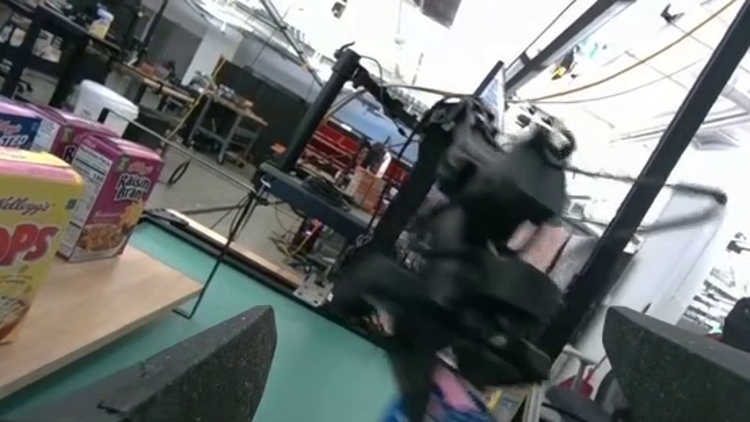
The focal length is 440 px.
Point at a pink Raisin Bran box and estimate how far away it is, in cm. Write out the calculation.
Pixel: (117, 164)
Edges: (76, 260), (127, 141)
Size in pixels = √((127 − 76)² + (260 − 141)²) = 129 px
True size ≈ 12.8 cm
Depth = focal length × true size ÷ size in pixels = 440 × 12.8 ÷ 129 = 43.7 cm
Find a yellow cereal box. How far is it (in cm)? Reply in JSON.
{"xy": [23, 185], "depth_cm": 24.5}
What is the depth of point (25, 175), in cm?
24.4
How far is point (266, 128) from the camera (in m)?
4.47
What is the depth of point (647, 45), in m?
3.61
